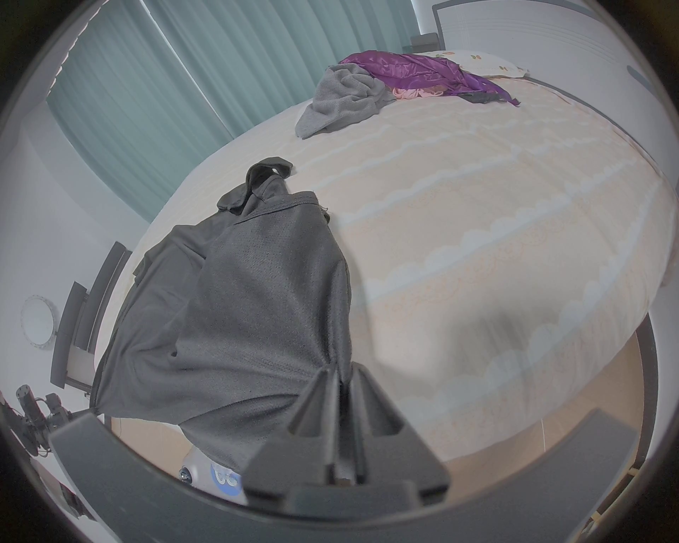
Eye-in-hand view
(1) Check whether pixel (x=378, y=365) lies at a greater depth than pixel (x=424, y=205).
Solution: No
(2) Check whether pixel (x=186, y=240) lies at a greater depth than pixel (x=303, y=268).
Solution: Yes
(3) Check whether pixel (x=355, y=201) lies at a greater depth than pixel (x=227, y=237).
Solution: Yes
